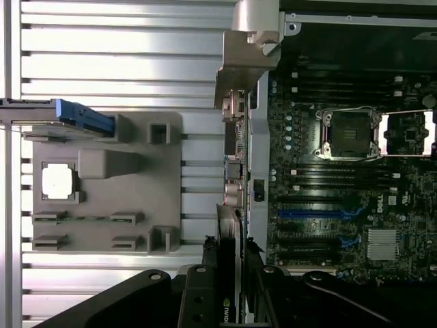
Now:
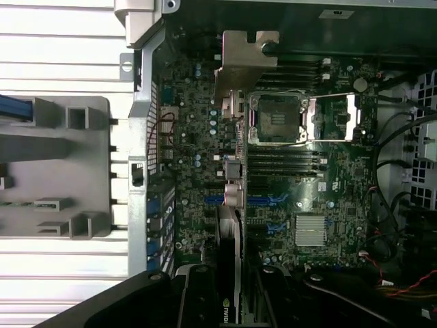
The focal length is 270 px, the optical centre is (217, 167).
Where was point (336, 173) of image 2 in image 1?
[405, 187]
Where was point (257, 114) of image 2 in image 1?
[329, 130]
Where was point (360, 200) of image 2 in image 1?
[430, 214]
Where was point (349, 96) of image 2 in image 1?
[426, 113]
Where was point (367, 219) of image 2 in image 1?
[436, 233]
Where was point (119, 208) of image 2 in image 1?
[189, 222]
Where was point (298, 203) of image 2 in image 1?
[369, 217]
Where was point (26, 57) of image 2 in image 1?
[102, 75]
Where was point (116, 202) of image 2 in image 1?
[185, 217]
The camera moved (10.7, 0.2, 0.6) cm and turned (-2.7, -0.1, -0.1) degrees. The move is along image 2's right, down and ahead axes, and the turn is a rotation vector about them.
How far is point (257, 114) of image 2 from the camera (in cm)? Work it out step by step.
In image 1: (329, 130)
Lens distortion: small
Without the rotation = (329, 130) rotated by (2.7, 0.1, 0.1) degrees = (330, 117)
Parallax in x = 330 - 257 = 73 px
Pixels from centre = 330 - 217 = 113 px
Depth = (focal length × move right - pixels from centre × move ahead) / parallax = (270 × 10.7 - 113 × 0.6) / 73 = (2889 - 67.8) / 73 = 2821.2 / 73 = 38.6 cm
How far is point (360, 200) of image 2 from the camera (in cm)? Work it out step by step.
In image 1: (430, 214)
Lens distortion: small
Without the rotation = (430, 214) rotated by (2.7, 0.1, 0.1) degrees = (429, 201)
Parallax in x = 429 - 360 = 69 px
Pixels from centre = 429 - 217 = 212 px
Depth = (focal length × move right - pixels from centre × move ahead) / parallax = (270 × 10.7 - 212 × 0.6) / 69 = (2889 - 127.2) / 69 = 2761.8 / 69 = 40.0 cm
